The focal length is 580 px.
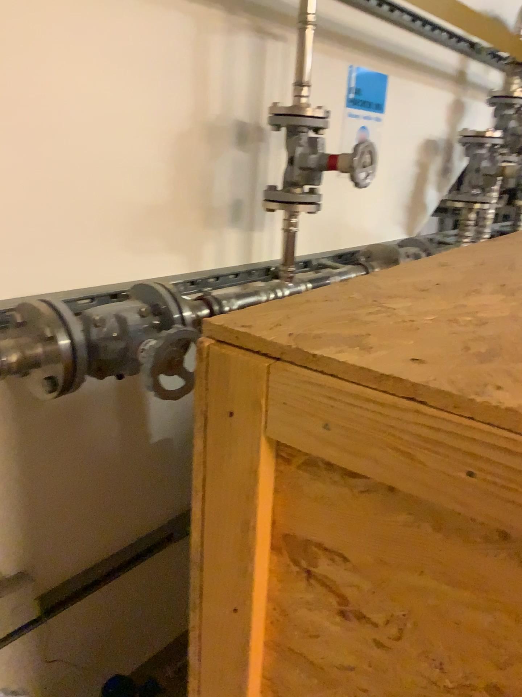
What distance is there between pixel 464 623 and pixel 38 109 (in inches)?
40.6

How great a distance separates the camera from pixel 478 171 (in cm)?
222

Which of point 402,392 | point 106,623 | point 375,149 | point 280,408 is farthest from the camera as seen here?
point 375,149

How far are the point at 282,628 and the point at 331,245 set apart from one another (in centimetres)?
146

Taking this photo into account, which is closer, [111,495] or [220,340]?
[220,340]

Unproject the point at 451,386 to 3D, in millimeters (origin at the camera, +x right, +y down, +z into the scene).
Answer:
(120, 29, 365)

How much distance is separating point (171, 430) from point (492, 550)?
118 centimetres

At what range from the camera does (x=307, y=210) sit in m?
1.43

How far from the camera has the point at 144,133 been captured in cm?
121

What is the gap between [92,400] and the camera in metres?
1.29

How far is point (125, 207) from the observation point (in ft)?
4.00

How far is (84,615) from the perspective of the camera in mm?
1439

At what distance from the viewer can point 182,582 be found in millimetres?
1713

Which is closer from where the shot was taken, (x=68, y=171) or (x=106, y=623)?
(x=68, y=171)

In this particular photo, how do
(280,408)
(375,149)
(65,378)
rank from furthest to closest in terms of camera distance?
(375,149)
(65,378)
(280,408)

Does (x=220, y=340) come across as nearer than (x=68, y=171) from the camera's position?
Yes

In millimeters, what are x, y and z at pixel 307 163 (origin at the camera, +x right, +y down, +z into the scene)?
(108, -406, 1329)

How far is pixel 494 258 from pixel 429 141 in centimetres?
152

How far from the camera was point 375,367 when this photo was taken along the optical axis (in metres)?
0.39

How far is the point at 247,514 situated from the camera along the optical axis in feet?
1.57

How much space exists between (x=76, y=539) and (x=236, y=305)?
66cm

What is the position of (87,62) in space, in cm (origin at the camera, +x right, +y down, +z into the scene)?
(-32, -52, 108)

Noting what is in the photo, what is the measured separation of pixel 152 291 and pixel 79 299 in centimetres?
15
